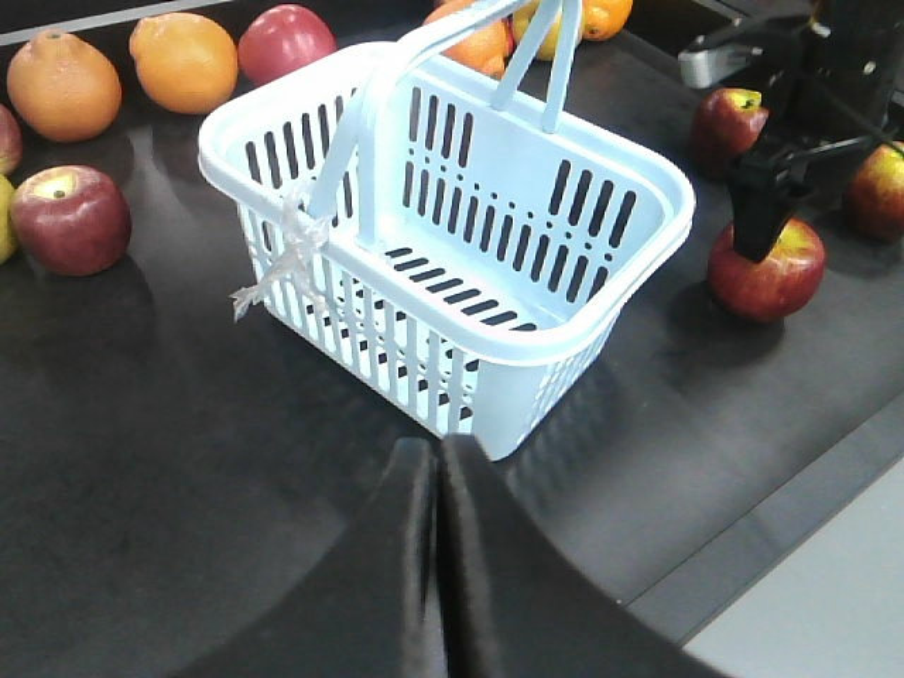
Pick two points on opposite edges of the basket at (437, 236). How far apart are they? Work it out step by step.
Real size ≈ 24.6 cm
Edges: (289, 325), (610, 133)
Size in the image = √((610 − 289)² + (325 − 133)²) = 374 px
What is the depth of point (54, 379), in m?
0.47
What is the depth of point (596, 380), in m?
0.49
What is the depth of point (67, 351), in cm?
48.7
